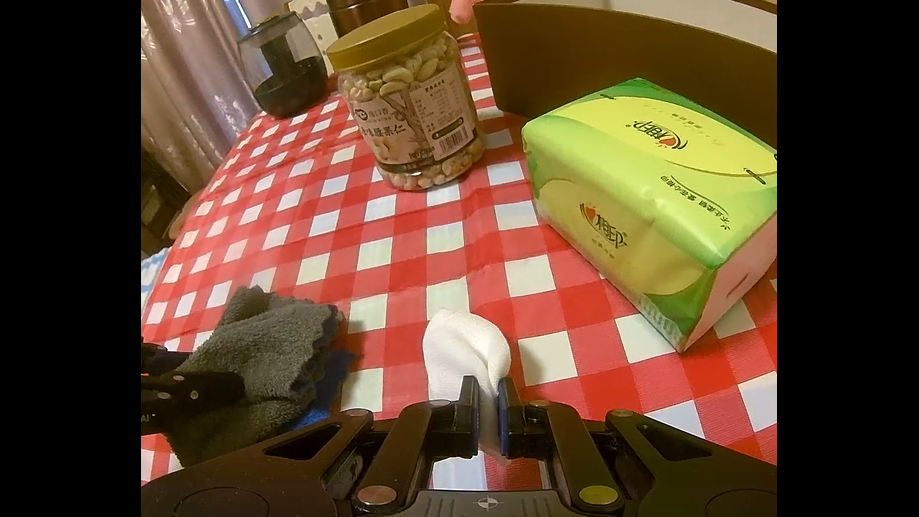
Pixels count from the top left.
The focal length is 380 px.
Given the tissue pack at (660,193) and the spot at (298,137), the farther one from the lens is the spot at (298,137).
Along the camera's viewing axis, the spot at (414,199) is 31.3 centimeters out.
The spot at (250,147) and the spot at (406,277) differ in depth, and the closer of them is the spot at (406,277).
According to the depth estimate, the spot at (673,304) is 15.0 centimeters from the camera.
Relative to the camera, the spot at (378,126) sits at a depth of 27.3 centimeters.
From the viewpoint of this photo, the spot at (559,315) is 20.5 centimeters away.
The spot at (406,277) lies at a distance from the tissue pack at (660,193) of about 17.2 centimeters.
